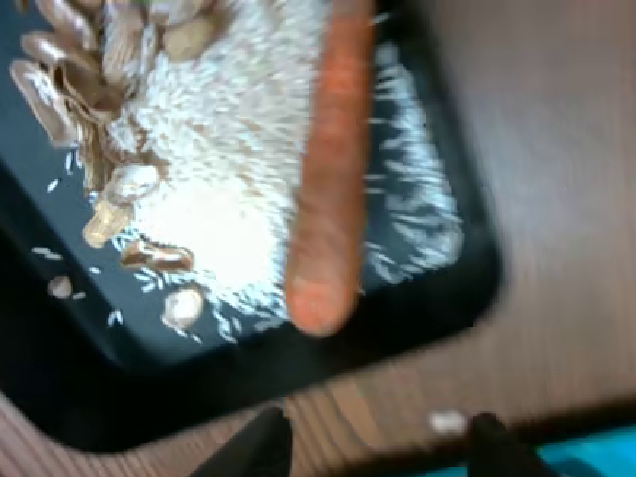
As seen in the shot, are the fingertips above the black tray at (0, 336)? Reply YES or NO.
NO

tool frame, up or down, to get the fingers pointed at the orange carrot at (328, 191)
up

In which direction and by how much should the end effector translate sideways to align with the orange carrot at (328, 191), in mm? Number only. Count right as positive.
-17

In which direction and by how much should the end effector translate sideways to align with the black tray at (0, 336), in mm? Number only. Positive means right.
-140

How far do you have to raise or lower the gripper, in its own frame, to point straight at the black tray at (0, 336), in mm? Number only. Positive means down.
28

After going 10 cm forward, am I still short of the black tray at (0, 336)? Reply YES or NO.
NO

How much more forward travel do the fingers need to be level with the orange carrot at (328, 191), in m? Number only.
0.087

